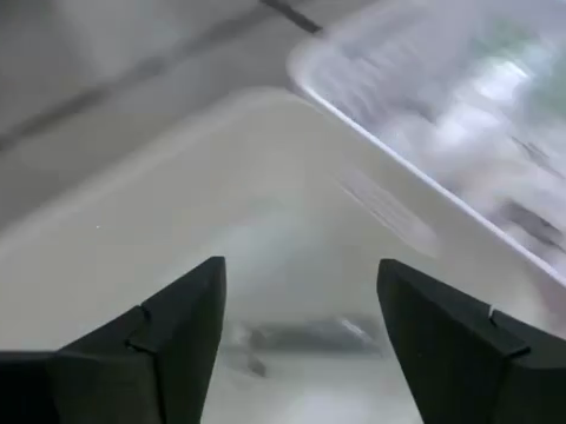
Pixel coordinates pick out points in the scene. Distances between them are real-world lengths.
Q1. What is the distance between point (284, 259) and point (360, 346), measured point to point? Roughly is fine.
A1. ~59 millimeters.

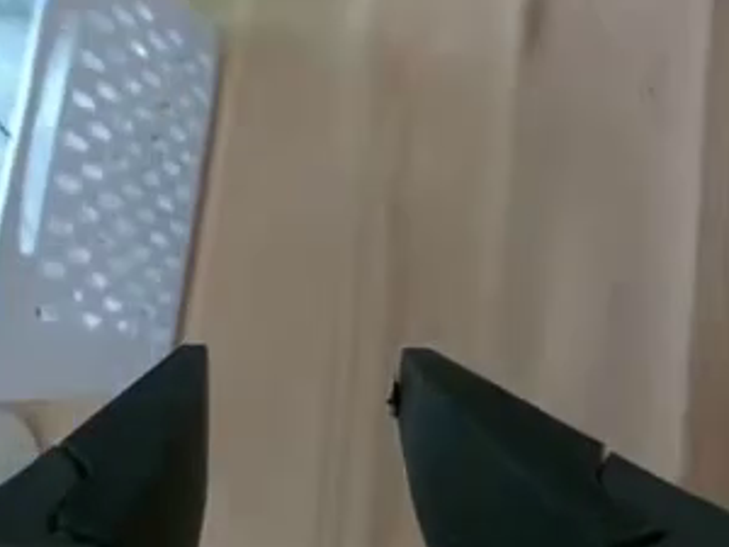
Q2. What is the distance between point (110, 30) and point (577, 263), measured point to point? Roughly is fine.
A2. ~133 millimeters.

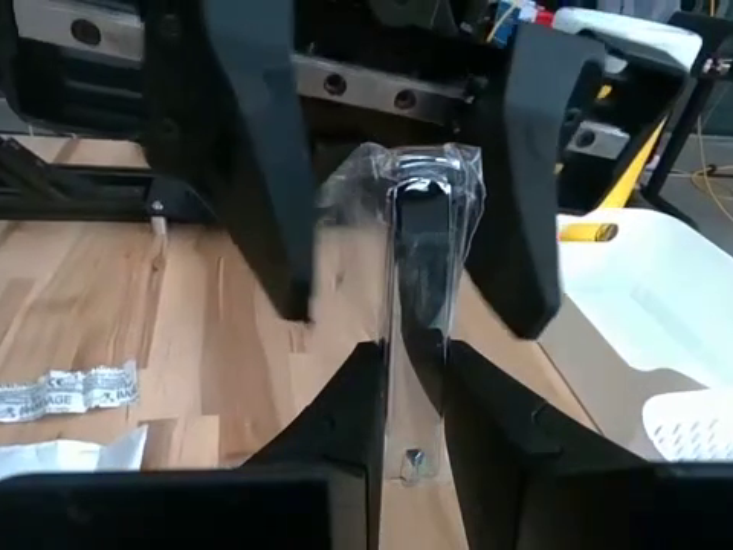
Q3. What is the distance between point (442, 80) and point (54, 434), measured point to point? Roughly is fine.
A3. ~262 millimeters.

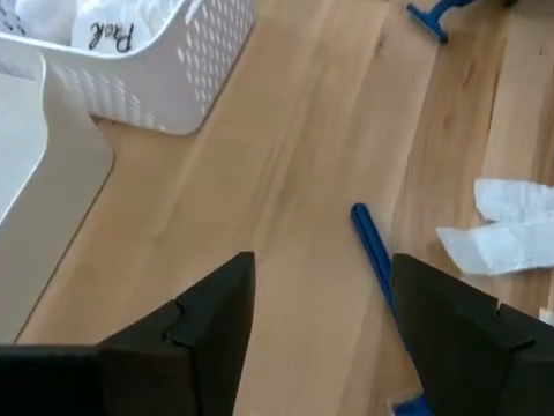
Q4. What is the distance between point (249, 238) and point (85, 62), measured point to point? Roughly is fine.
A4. ~129 millimeters.

